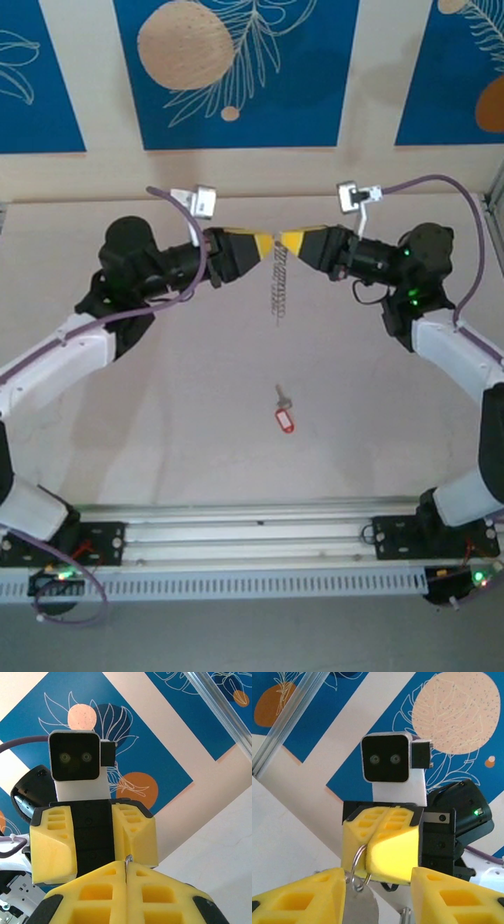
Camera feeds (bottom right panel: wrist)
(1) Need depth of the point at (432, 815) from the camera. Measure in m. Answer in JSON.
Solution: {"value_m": 0.184}
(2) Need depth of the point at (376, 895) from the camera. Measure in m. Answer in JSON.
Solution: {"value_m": 0.673}
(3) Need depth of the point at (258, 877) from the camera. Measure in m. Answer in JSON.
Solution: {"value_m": 0.444}
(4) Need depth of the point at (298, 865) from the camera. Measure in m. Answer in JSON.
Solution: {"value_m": 0.543}
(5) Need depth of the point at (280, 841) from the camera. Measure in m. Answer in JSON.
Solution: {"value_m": 0.565}
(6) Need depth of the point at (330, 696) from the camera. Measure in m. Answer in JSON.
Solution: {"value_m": 0.666}
